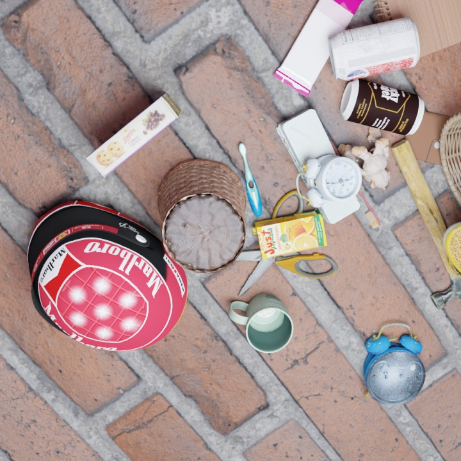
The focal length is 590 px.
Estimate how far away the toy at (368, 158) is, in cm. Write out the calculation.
Edge pixels: (370, 127), (370, 187)
Real size ≈ 10.5 cm
Apparent size = 187 − 127 = 60 px
Depth = focal length × real size ÷ apparent size = 590 × 10.5 ÷ 60 = 103.2 cm
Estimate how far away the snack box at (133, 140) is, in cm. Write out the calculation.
Edge pixels: (95, 167), (174, 102)
Real size ≈ 16.0 cm
Apparent size = √((174 − 95)² + (167 − 102)²) = 102 px
Depth = focal length × real size ÷ apparent size = 590 × 16.0 ÷ 102 = 92.5 cm
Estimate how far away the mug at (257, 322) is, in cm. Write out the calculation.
Edge pixels: (234, 300), (273, 352)
Real size ≈ 11.7 cm
Apparent size = √((273 − 234)² + (352 − 300)²) = 65 px
Depth = focal length × real size ÷ apparent size = 590 × 11.7 ÷ 65 = 106.2 cm
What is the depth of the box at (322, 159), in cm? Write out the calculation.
Edge pixels: (299, 113), (349, 215)
Real size ≈ 19.6 cm
Apparent size = √((349 − 299)² + (215 − 113)²) = 114 px
Depth = focal length × real size ÷ apparent size = 590 × 19.6 ÷ 114 = 101.4 cm
